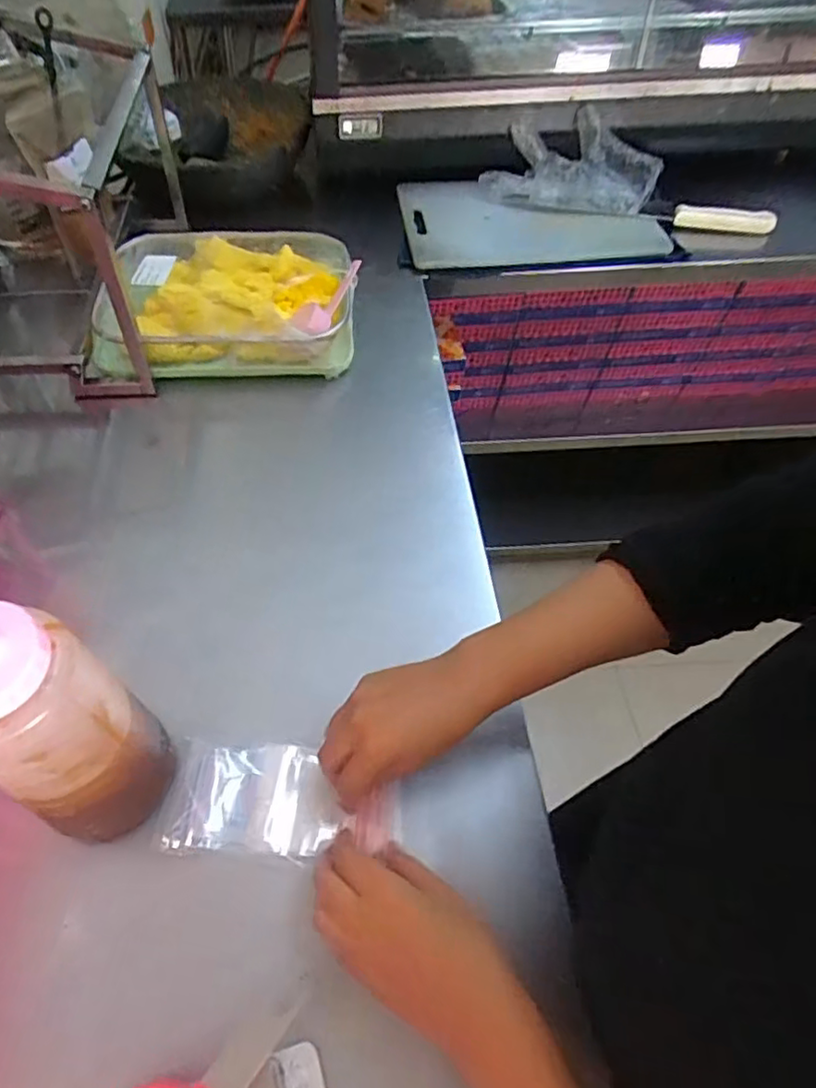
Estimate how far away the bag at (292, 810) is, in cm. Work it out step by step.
Edges: (168, 793), (398, 811)
Real size ≈ 16.6 cm
Size in pixels = √((398 - 168)² + (811 - 793)²) = 231 px
Focal length ≈ 610 px
Depth = focal length · real size / size in pixels = 610 · 16.6 / 231 = 43.8 cm
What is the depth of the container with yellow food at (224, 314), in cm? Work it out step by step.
Edges: (93, 305), (352, 305)
Real size ≈ 31.2 cm
Size in pixels = 352 - 93 = 259 px
Depth = focal length · real size / size in pixels = 610 · 31.2 / 259 = 73.5 cm
